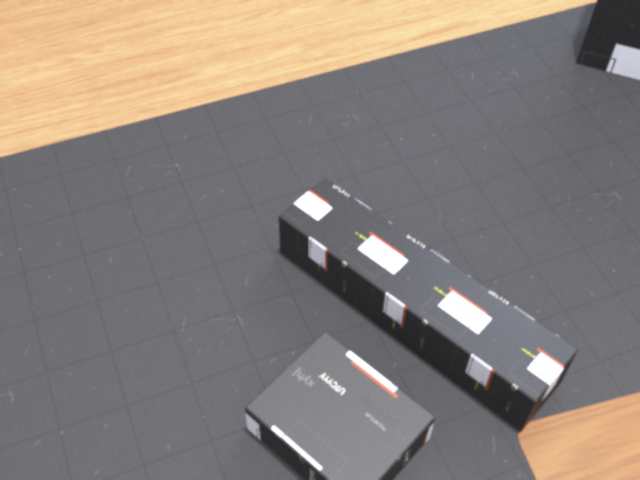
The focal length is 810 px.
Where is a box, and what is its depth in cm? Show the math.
Location: (338, 417)
Edge pixels: (283, 372), (398, 473)
Apparent size = sqrt((398 - 283)^2 + (473 - 372)^2) = 153 px
True size: about 8.9 cm
Depth = focal length * true size / apparent size = 810 * 8.9 / 153 = 47.1 cm
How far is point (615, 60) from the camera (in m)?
0.687
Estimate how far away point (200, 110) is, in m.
0.663
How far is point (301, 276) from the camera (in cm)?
56.2
